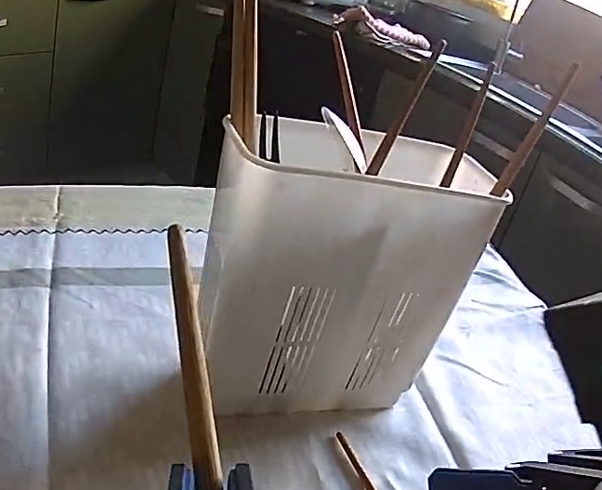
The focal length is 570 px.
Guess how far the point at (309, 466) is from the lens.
Around 298 millimeters.

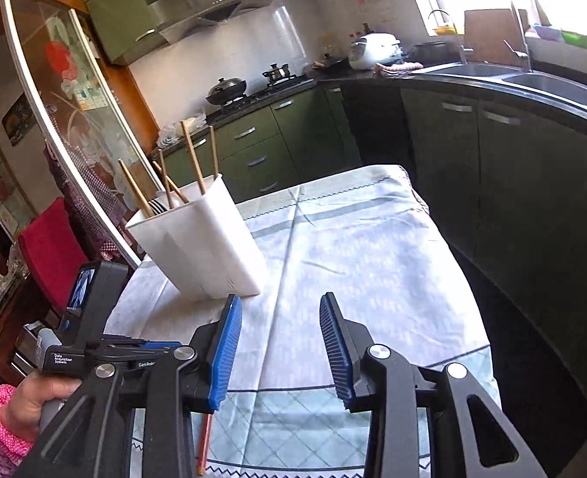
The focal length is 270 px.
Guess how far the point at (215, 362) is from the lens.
Around 77 millimeters.

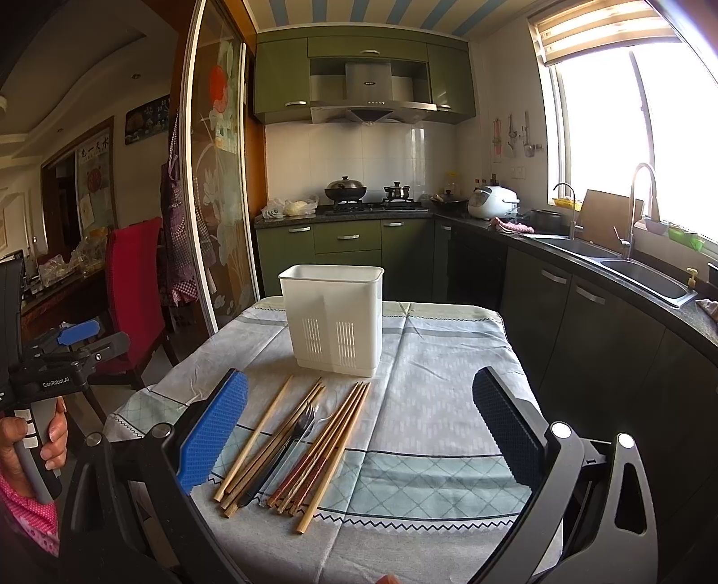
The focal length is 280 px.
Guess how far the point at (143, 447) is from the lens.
Around 54 millimeters.

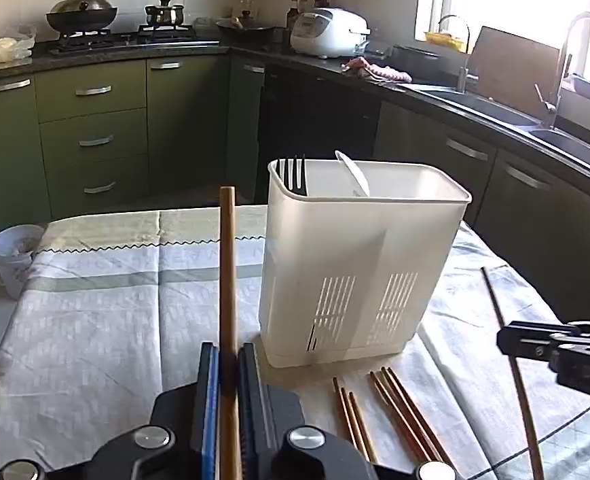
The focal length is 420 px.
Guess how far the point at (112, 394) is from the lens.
Around 280 millimeters.

